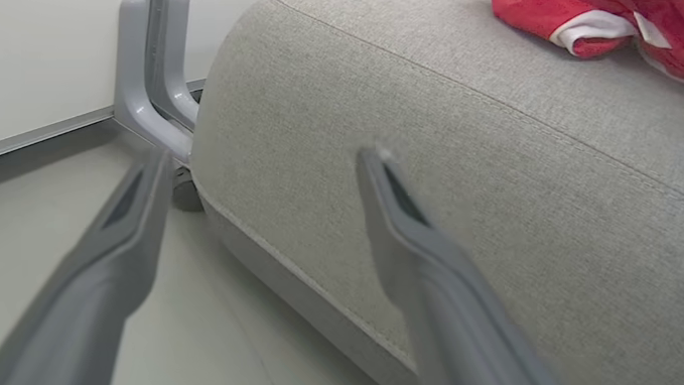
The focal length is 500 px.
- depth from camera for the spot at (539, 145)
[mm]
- Depth: 323 millimeters.
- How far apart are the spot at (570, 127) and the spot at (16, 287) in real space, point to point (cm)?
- approx 52.9 centimeters
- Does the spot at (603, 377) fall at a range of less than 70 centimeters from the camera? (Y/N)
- Y
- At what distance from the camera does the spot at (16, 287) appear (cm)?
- Looks like 49.0 centimeters.
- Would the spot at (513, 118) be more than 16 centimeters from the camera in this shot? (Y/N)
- Y
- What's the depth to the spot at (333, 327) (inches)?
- Close to 18.8 inches.
